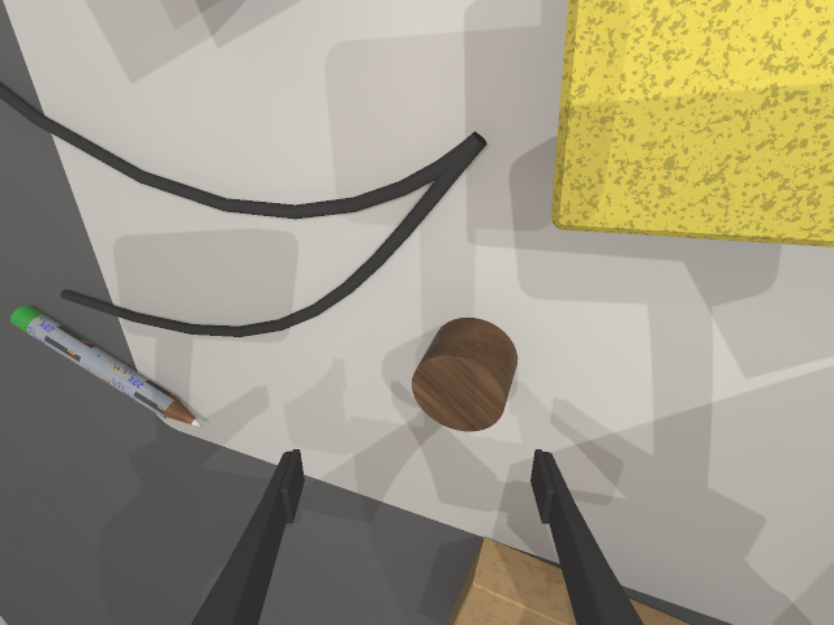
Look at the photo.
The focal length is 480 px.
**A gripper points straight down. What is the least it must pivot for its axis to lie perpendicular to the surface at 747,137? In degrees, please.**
around 0 degrees

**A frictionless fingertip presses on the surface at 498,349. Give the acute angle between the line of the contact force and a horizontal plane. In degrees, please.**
around 0 degrees

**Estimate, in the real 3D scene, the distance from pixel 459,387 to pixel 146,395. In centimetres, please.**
around 17.6 cm

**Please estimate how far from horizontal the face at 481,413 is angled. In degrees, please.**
around 0 degrees

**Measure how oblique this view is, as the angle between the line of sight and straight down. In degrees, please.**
around 37 degrees

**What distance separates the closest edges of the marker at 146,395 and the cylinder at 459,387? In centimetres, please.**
around 14.2 cm

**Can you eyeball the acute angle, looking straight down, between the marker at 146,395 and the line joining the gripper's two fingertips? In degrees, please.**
around 24 degrees

